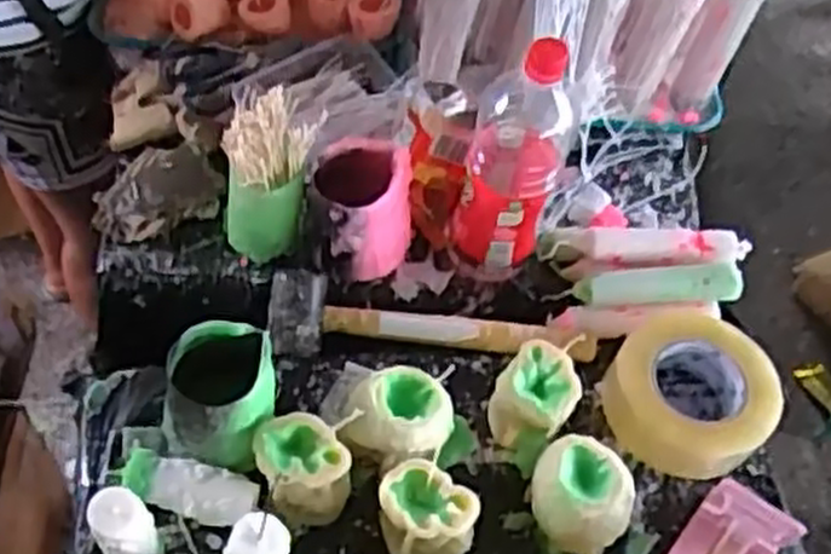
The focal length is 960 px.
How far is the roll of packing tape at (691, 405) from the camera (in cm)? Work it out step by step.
Edge pixels: (599, 393), (784, 393)
Physical size across the line of sight ≈ 15.8 cm
Size in pixels = 784 - 599 = 185 px
Depth = focal length · physical size / size in pixels = 960 · 15.8 / 185 = 82.0 cm
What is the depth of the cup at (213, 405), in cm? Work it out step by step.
Edge pixels: (221, 320), (221, 467)
Physical size across the line of sight ≈ 11.8 cm
Size in pixels = 467 - 320 = 147 px
Depth = focal length · physical size / size in pixels = 960 · 11.8 / 147 = 77.1 cm
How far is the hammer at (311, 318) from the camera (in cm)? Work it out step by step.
Edge pixels: (272, 335), (596, 339)
Physical size across the line of sight ≈ 28.7 cm
Size in pixels = √((596 - 272)² + (339 - 335)²) = 324 px
Depth = focal length · physical size / size in pixels = 960 · 28.7 / 324 = 85.0 cm
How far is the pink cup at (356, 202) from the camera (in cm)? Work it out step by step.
Edge pixels: (361, 138), (361, 282)
Physical size across the line of sight ≈ 13.0 cm
Size in pixels = 282 - 138 = 144 px
Depth = focal length · physical size / size in pixels = 960 · 13.0 / 144 = 86.7 cm
